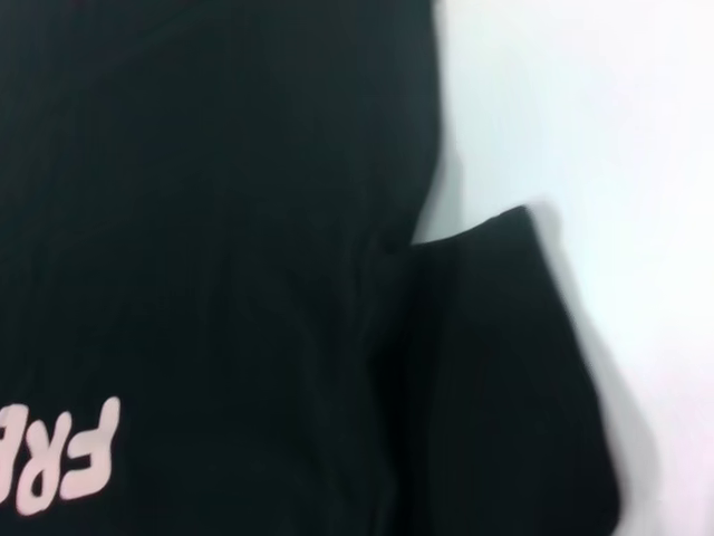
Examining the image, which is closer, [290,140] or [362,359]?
[362,359]

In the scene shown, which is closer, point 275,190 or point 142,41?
point 275,190

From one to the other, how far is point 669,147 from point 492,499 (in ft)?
0.445

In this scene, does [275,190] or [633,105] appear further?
[275,190]

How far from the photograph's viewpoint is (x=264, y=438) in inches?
11.23

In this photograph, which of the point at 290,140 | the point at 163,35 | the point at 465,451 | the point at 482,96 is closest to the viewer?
the point at 465,451

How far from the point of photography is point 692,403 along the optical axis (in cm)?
20.7

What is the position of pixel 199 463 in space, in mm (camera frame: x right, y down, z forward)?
(-73, 86, 300)

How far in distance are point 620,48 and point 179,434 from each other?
249 mm

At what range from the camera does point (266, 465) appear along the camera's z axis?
280 millimetres

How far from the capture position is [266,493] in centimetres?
27.6

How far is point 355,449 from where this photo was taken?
0.838 feet

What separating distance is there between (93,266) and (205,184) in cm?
8.9

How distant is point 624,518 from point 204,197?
0.831 ft

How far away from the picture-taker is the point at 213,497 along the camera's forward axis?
289mm

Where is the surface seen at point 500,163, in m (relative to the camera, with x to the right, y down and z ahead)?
(0.055, -0.043, 0.272)

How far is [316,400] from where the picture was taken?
0.909ft

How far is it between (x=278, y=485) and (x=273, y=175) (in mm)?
149

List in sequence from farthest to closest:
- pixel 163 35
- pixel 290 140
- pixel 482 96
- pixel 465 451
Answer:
pixel 163 35 > pixel 290 140 > pixel 482 96 > pixel 465 451

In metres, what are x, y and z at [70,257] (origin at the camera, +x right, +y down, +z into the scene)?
(-0.176, -0.007, 0.410)

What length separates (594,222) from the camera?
0.796 ft

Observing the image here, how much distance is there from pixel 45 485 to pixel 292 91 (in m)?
0.239

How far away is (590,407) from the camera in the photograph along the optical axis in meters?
0.221
